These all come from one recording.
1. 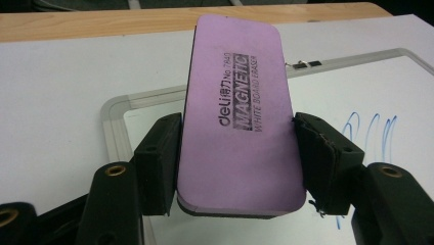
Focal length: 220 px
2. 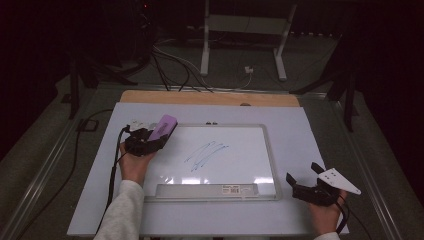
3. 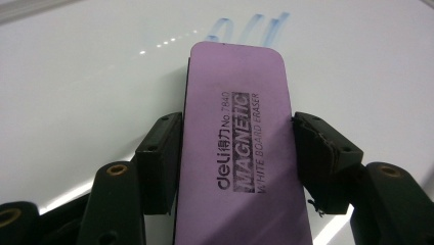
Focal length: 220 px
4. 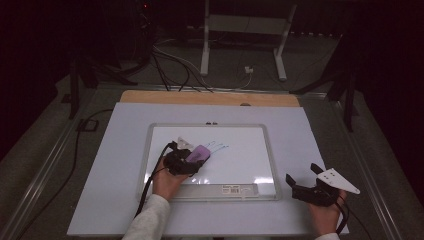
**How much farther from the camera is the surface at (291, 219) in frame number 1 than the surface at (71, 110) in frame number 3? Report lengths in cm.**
4.1 cm

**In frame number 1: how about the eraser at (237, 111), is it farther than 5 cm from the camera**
Yes

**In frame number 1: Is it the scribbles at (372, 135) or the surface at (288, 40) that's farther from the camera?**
The surface at (288, 40)

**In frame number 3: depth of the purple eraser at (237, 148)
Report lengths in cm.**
Around 8.5 cm

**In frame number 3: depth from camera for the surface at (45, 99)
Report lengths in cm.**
Around 12.5 cm

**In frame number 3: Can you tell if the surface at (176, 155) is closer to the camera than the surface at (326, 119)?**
Yes

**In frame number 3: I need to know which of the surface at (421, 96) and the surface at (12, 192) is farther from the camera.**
The surface at (421, 96)

